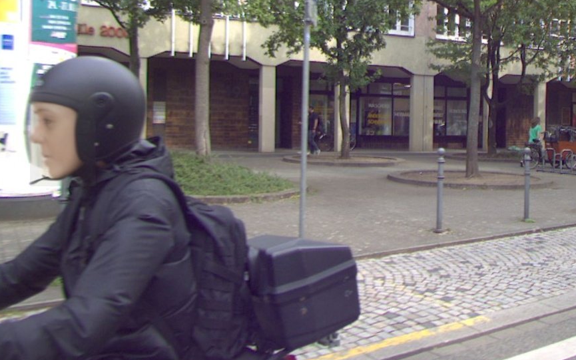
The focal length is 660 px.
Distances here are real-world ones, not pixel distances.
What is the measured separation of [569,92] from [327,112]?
1443 centimetres

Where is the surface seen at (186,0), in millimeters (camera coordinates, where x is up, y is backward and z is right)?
(3738, -14507, -2156)

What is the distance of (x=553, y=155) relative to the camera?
19885mm

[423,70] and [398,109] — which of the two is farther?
[398,109]

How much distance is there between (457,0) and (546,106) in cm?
1609

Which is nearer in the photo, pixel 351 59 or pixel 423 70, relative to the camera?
pixel 351 59

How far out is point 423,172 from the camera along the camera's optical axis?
54.7 feet

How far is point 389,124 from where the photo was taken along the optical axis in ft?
98.2

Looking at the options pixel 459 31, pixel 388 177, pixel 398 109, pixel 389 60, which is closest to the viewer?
pixel 388 177

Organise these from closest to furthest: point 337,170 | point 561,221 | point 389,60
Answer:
point 561,221
point 337,170
point 389,60

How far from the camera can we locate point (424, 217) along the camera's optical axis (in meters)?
9.32

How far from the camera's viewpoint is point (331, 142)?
1133 inches

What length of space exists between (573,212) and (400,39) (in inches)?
699

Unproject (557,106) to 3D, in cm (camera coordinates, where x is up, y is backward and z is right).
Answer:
(370, -3353, 1436)

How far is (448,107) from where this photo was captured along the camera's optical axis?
31168 millimetres

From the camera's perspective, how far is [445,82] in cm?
3052

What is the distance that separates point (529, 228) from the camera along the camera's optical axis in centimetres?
868

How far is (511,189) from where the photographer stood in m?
13.0

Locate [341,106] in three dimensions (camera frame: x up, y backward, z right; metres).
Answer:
(2.77, -25.66, 2.14)

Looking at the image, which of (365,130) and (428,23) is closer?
(428,23)

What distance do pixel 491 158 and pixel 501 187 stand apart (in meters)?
9.05

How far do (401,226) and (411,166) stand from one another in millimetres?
10817

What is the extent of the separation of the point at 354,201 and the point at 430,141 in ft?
56.8
